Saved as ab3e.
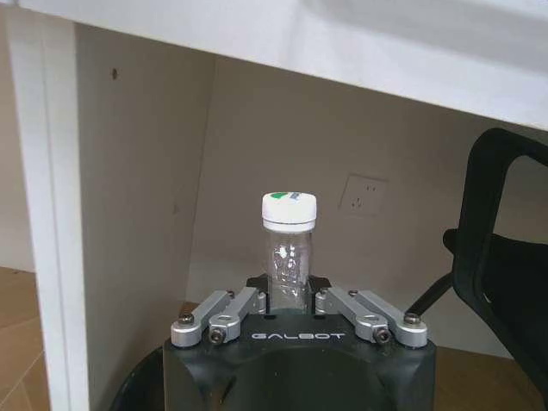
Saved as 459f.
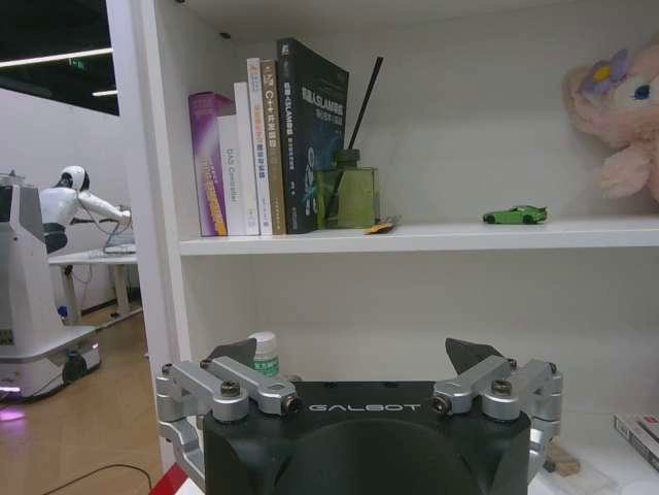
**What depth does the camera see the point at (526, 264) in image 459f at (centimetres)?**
approximately 68.7 centimetres

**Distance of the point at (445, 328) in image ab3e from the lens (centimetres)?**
approximately 90.2 centimetres

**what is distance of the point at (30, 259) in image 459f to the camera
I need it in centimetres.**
approximately 236.8 centimetres

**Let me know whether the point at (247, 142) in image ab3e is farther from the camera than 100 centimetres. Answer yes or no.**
no

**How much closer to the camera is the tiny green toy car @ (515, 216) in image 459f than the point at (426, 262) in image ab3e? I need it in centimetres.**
26.5 centimetres

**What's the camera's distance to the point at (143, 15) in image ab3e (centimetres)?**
approximately 15.1 centimetres

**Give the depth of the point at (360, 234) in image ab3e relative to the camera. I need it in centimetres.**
approximately 77.0 centimetres

